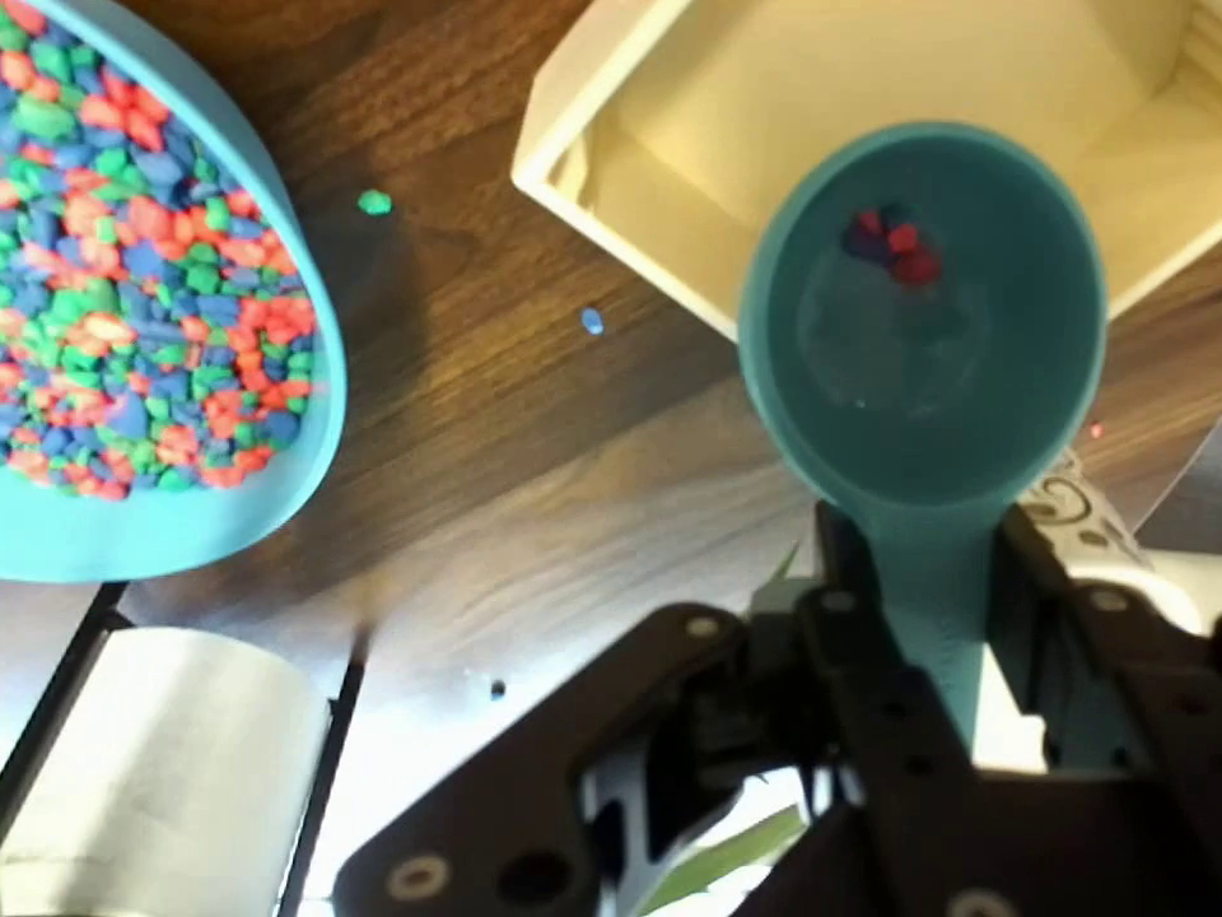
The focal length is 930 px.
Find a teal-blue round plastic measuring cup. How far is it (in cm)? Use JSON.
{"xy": [898, 383], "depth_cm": 17.2}
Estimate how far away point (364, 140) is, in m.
0.249
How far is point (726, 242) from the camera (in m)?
0.252
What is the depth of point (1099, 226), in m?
0.244
